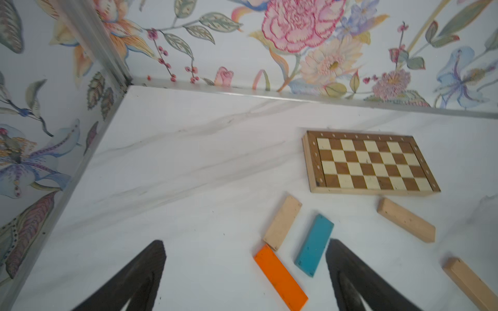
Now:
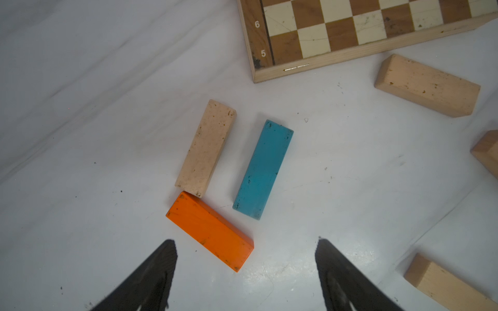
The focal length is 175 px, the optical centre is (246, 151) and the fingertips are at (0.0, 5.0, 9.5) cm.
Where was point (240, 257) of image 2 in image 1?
[298, 303]
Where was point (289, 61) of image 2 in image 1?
[334, 187]
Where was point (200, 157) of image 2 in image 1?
[280, 225]
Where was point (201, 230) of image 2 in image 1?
[274, 274]
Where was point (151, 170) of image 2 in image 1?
[245, 225]
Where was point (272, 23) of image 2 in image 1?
[325, 168]
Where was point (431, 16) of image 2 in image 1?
[400, 185]
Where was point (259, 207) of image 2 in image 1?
[313, 268]
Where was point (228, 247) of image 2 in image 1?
[291, 293]
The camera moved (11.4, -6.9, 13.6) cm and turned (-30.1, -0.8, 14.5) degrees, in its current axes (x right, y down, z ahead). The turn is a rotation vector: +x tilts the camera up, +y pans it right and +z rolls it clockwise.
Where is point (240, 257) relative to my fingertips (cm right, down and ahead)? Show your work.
Same point in image 1: (298, 303)
Lens distortion: small
Corrected for the turn = (298, 303) rotated by (30.1, 0.8, -14.5) degrees = (308, 173)
Parallax in y = 173 − 257 = -84 px
Pixels from centre = 173 − 151 = 22 px
Depth = (focal length × move down − pixels from centre × move ahead) ÷ parallax = (175 × (-6.9) − 22 × 13.6) ÷ (-84) = (-1207.5 − 299.2) ÷ (-84) = -1506.7 ÷ (-84) = 17.9 cm
Right of the camera ≈ -0.7 cm
Down from the camera ≈ 10.1 cm
Offset = (right, down, depth) − fingertips = (-0.7, 10.1, 17.9) − (0.0, 5.0, 9.5) = (-0.7, 5.1, 8.4) cm
Between the fingers? no
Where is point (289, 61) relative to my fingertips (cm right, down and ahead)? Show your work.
Same point in image 1: (334, 187)
Lens distortion: small
Corrected for the turn = (334, 187) rotated by (30.1, 0.8, -14.5) degrees = (338, 67)
Parallax in x = 338 − 289 = 49 px
Pixels from centre = 338 − 246 = 92 px
Depth = (focal length × move right − pixels from centre × move ahead) ÷ parallax = (175 × 11.4 − 92 × 13.6) ÷ 49 = (1995 − 1251.2) ÷ 49 = 743.8 ÷ 49 = 15.2 cm
Right of the camera ≈ 3.8 cm
Down from the camera ≈ -7.4 cm
Offset = (right, down, depth) − fingertips = (3.8, -7.4, 15.2) − (0.0, 5.0, 9.5) = (3.8, -12.4, 5.7) cm
Between the fingers? no
